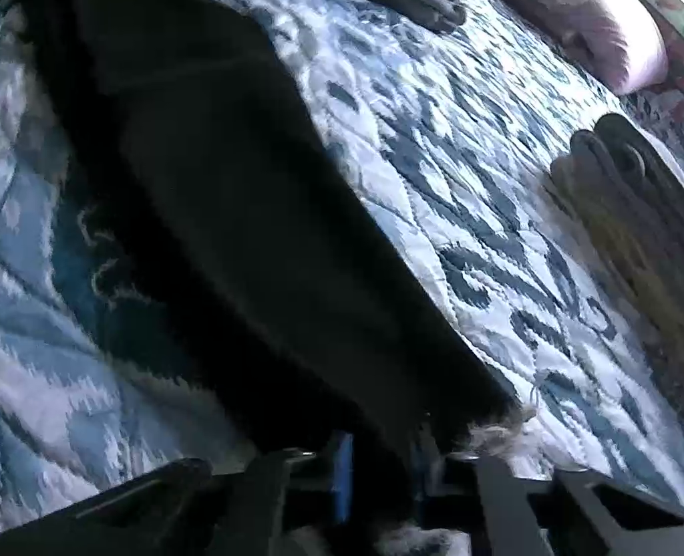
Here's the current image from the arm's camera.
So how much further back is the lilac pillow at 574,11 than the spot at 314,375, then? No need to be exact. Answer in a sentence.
Depth-wise, the lilac pillow at 574,11 exceeds the spot at 314,375 by 88 centimeters.
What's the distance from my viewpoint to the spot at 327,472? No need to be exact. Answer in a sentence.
The image puts the spot at 327,472 at a depth of 9 centimeters.
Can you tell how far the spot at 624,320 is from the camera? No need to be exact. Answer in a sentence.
The distance between the lens and the spot at 624,320 is 36 centimeters.
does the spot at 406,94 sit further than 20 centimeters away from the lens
Yep.
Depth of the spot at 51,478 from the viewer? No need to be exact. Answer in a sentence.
From where the picture was taken, the spot at 51,478 is about 12 centimeters away.
